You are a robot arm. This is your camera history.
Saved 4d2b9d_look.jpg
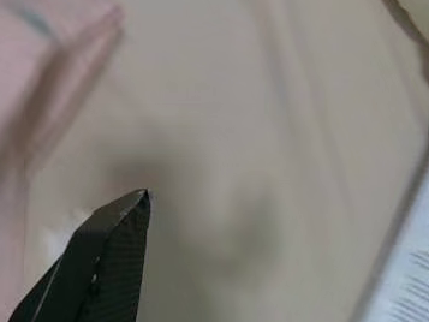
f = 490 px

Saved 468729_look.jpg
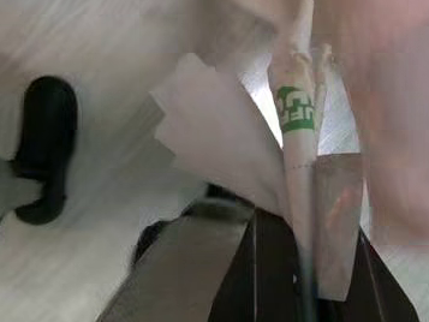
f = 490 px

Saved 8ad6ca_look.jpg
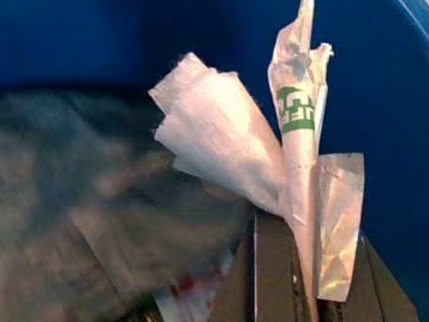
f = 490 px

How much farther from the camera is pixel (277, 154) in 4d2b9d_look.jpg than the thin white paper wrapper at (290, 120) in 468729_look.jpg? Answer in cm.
28.5
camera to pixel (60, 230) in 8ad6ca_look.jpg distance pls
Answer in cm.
26.2
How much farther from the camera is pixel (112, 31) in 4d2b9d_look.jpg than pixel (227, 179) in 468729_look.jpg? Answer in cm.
23.5
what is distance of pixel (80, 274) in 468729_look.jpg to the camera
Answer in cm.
69.2
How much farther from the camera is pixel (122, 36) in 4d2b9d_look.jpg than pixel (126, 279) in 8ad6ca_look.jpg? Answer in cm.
13.3
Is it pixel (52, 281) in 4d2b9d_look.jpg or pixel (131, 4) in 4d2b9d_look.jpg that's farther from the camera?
pixel (131, 4) in 4d2b9d_look.jpg
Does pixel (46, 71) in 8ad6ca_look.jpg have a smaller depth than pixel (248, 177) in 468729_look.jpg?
nope
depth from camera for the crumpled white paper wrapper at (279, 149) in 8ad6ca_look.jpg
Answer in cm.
9.9
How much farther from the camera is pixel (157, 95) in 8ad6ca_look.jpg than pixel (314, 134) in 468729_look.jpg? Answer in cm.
2.6
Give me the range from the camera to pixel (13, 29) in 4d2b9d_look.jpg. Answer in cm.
28.0
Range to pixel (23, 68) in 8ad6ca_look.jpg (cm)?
31.1
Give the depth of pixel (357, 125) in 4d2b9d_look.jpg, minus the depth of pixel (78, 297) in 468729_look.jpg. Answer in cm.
-31.2
